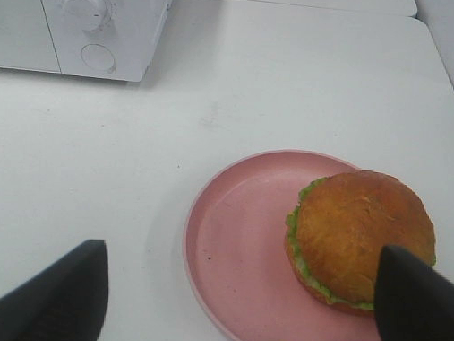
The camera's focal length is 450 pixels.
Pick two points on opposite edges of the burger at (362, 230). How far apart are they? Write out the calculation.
True size: about 10.8 cm
Edge pixels: (298, 279), (414, 193)
Apparent size = sqrt((414 - 298)^2 + (279 - 193)^2) = 144 px
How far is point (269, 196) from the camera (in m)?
0.433
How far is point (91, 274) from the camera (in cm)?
10.0
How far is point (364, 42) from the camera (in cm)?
62.8
